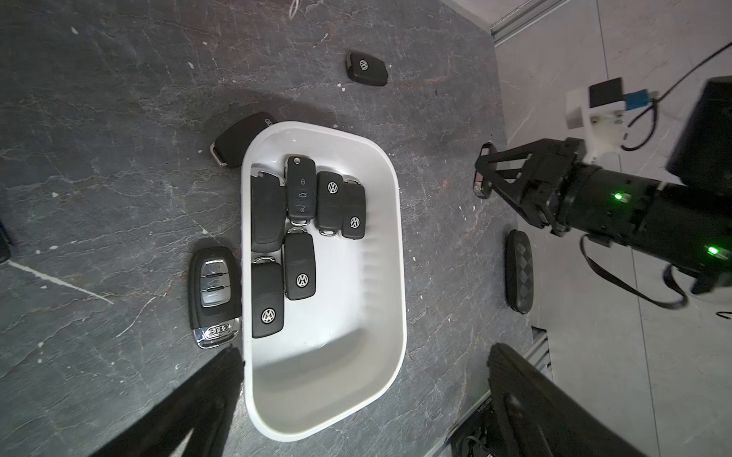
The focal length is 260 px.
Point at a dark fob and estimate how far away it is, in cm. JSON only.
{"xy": [241, 138], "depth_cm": 24.0}
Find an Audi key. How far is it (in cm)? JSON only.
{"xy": [215, 293], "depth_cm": 22.1}
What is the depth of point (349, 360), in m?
0.291
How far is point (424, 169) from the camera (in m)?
0.424
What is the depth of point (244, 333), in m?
0.184
